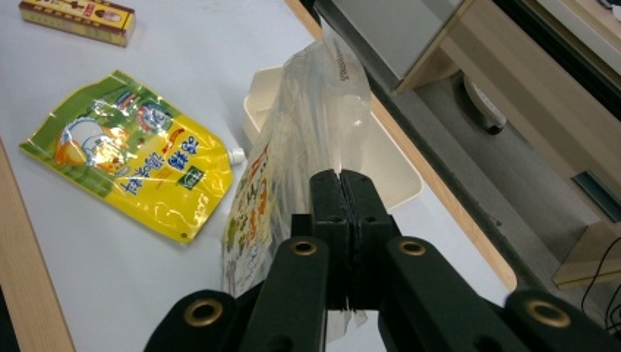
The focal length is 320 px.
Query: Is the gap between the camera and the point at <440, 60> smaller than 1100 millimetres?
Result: No.
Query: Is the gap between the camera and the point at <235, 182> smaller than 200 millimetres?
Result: No.
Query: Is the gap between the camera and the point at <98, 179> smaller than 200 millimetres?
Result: No.
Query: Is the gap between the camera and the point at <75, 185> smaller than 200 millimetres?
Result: No.
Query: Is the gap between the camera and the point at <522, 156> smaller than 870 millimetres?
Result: No.
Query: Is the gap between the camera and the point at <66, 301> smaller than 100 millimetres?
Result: No.
